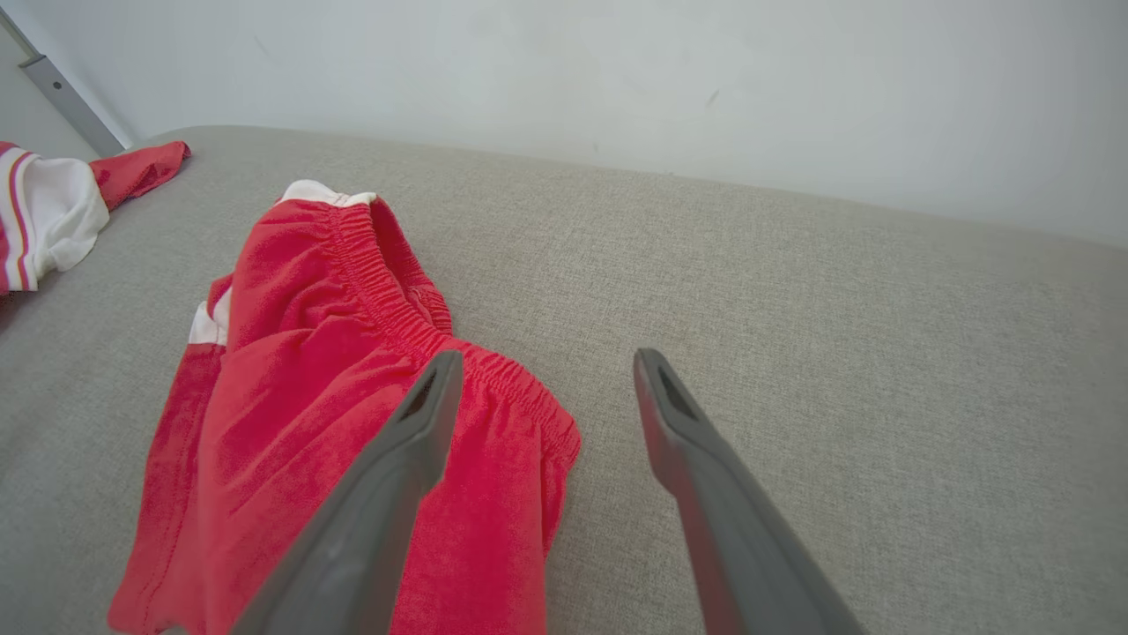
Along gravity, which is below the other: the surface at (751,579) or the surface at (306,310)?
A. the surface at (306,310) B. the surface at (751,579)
A.
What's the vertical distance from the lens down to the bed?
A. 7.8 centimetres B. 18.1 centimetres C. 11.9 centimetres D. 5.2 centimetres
B.
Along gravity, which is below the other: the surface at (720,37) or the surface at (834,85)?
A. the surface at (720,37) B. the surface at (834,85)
B.
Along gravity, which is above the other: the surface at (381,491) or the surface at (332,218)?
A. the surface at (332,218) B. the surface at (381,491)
B.
